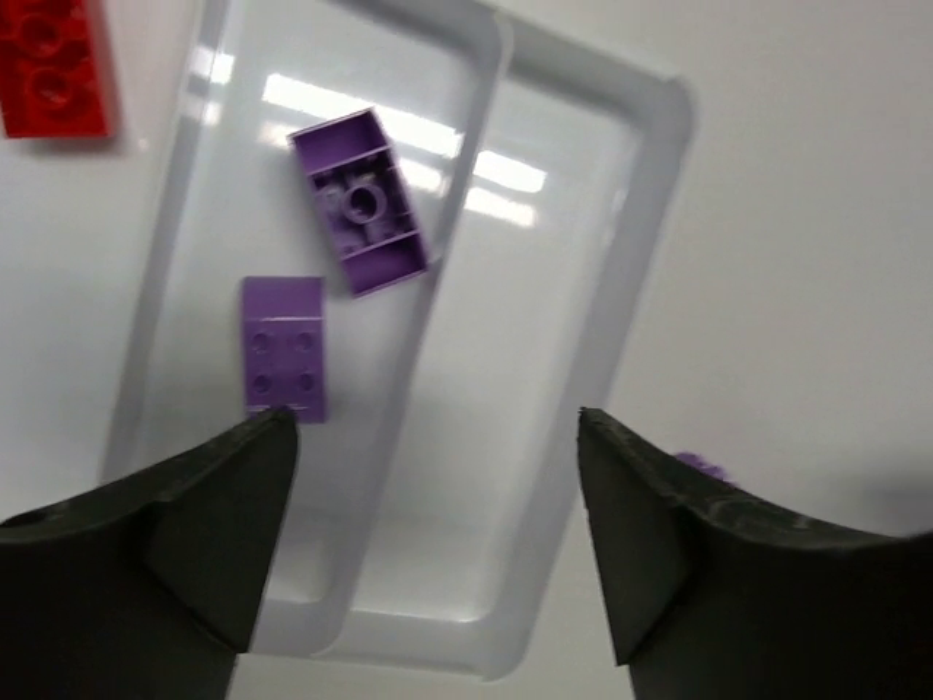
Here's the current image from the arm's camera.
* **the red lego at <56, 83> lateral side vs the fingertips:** Left.
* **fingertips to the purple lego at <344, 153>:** 0.108 metres.
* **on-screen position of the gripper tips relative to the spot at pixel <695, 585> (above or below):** Above.
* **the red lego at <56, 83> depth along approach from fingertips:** 0.108 metres.
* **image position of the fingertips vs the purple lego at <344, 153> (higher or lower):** Lower.
